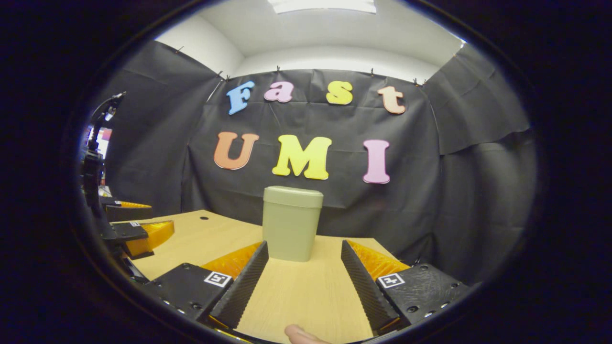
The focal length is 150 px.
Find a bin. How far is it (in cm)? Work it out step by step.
Location: (290, 223)
Endpoints: (262, 220), (317, 227)
Span in pixels = sqrt((317 - 262)^2 + (227 - 220)^2) = 55 px
Physical span ≈ 18.5 cm
Depth = focal length * physical span / span in pixels = 150 * 18.5 / 55 = 50.5 cm
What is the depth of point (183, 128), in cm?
77.4
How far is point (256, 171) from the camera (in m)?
0.910
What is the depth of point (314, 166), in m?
0.903
